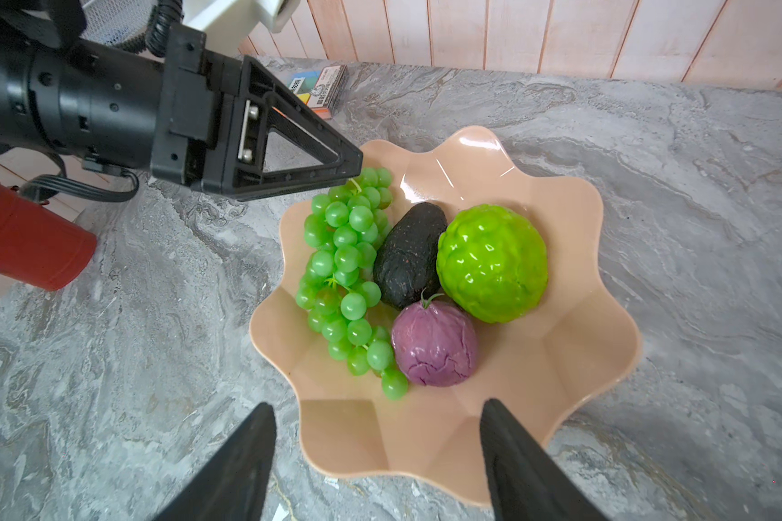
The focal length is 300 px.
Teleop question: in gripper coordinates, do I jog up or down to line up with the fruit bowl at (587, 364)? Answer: Down.
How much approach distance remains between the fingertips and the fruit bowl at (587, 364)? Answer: 6.2 centimetres.
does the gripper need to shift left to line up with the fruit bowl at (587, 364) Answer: No.
